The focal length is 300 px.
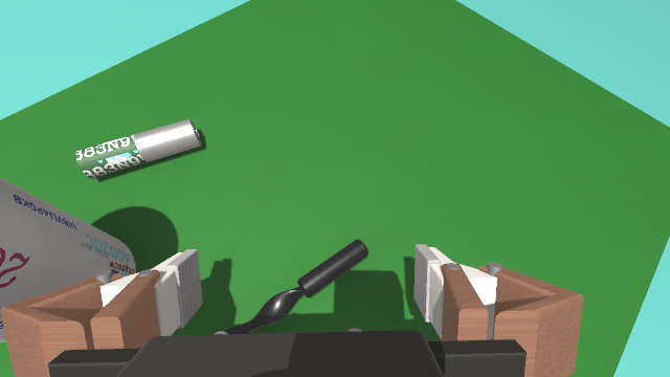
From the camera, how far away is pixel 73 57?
0.229 meters

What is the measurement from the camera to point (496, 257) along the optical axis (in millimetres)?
185

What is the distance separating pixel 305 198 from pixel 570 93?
0.811 feet

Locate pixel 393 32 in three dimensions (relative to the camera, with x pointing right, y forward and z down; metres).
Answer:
(0.053, 0.273, -0.142)

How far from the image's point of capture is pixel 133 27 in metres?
0.249

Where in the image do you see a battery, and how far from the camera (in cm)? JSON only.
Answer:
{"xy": [137, 149], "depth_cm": 17.9}

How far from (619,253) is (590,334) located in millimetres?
61

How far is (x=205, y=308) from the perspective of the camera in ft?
0.521

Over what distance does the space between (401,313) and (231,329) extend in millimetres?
90

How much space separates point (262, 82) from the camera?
0.233 meters

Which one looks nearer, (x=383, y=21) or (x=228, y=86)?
(x=228, y=86)

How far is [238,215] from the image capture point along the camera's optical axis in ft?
0.601

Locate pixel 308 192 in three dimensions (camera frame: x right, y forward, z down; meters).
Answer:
(-0.017, 0.194, 0.002)

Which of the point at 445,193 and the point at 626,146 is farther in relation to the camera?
the point at 626,146

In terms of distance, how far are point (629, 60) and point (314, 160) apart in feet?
1.067

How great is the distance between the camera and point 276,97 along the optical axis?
22.7cm

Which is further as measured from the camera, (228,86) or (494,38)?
(494,38)

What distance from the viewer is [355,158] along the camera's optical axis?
0.685 feet
